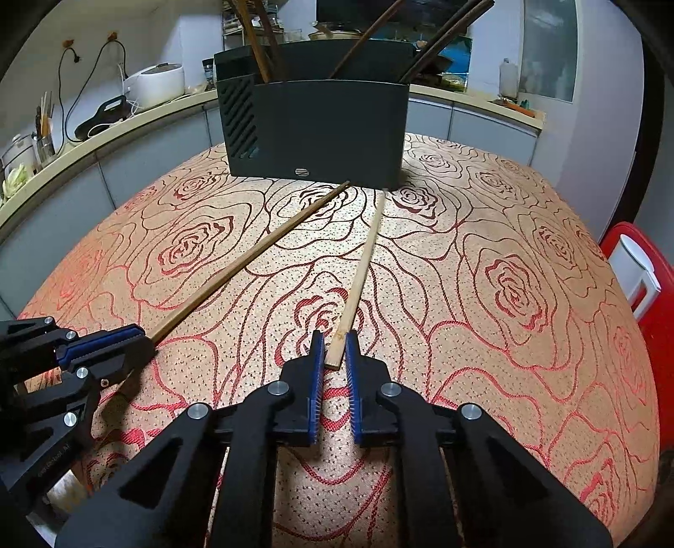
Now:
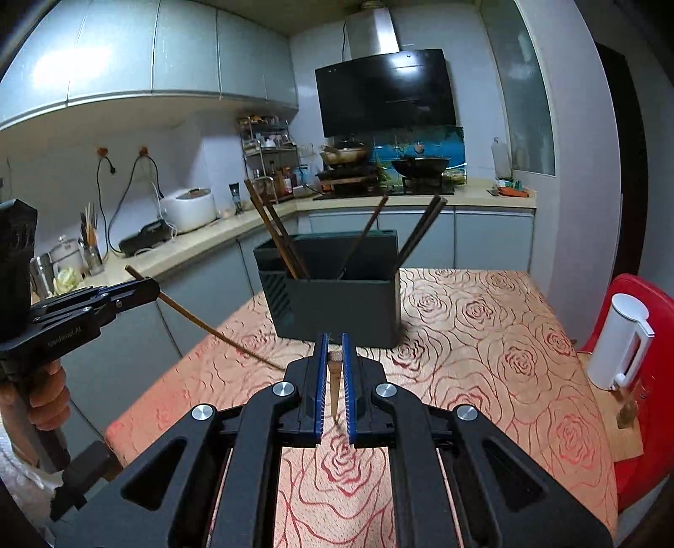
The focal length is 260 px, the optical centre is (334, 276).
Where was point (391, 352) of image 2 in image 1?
[391, 194]
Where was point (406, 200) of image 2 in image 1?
hidden
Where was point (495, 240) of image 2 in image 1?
[492, 147]
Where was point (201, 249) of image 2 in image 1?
[160, 114]
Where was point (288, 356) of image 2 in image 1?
[242, 192]
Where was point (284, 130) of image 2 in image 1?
[273, 14]
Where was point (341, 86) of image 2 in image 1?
out of view
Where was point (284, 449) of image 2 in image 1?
[210, 322]
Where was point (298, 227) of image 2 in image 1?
hidden
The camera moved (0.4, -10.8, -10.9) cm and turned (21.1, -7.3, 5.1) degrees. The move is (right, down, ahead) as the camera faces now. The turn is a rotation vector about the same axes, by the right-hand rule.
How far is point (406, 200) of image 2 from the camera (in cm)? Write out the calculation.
Same point in image 1: hidden, so can't triangulate
Depth by eye ~ 109.7 cm
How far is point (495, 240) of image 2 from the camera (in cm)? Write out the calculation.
Same point in image 1: (492, 147)
Lens distortion: too large to triangulate
Depth by eye ~ 99.1 cm
